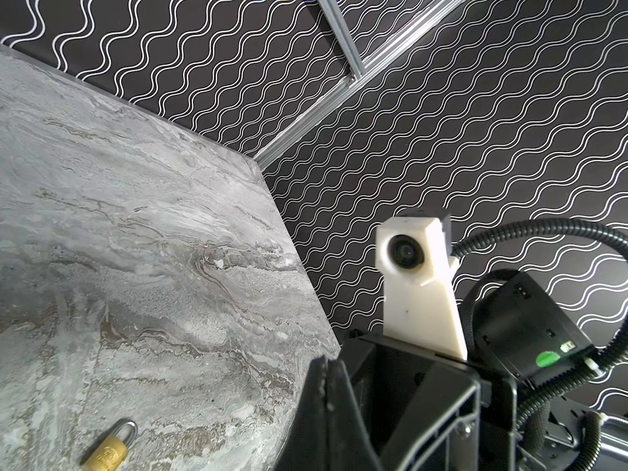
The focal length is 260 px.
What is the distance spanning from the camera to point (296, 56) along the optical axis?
0.604m

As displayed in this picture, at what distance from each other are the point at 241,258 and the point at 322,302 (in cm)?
31.9

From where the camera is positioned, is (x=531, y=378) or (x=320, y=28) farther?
(x=320, y=28)

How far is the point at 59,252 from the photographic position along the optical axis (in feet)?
0.986

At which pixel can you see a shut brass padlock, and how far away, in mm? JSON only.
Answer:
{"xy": [109, 448], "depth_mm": 254}

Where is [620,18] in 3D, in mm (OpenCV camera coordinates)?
(601, -395, 458)

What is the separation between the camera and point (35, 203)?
30.3 centimetres

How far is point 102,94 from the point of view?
449mm

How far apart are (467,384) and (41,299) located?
14.31 inches

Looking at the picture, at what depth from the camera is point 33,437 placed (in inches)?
9.09

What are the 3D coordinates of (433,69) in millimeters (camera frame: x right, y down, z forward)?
(305, -396, 633)

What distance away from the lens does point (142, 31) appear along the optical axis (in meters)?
0.440

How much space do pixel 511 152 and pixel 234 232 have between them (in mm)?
623

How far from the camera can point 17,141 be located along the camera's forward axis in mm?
317

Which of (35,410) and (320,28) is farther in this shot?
(320,28)

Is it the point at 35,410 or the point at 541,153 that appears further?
the point at 541,153

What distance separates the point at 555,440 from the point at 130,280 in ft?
1.508

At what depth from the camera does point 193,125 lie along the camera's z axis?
0.639 meters
